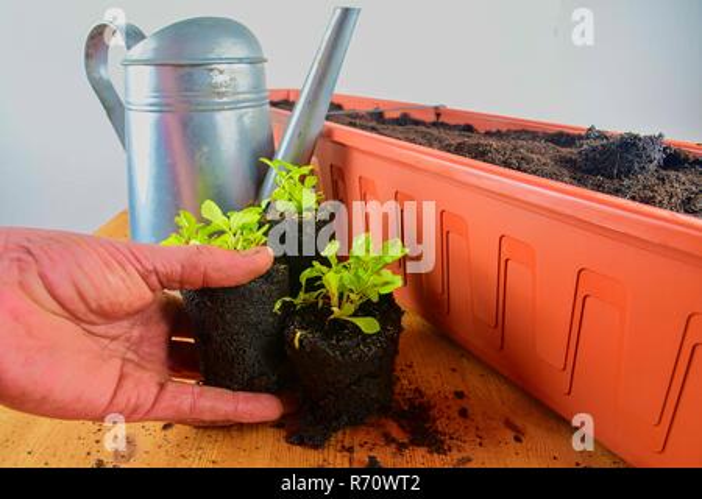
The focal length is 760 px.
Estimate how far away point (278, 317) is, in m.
0.63
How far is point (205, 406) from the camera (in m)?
0.61
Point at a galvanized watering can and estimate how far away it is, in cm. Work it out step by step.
Pixel: (186, 117)
Edges: (178, 22), (194, 211)
Span in the image = √((194 - 178)² + (211 - 22)²) = 190 px
Actual span ≈ 19.1 cm
Distance = focal length × actual span / span in the image = 760 × 19.1 / 190 = 76.4 cm
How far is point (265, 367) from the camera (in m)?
0.64
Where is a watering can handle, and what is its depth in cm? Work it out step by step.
Pixel: (103, 69)
Edges: (108, 22), (122, 145)
Span in the image = √((122 - 108)² + (145 - 22)²) = 124 px
Actual span ≈ 13.6 cm
Distance = focal length × actual span / span in the image = 760 × 13.6 / 124 = 83.4 cm
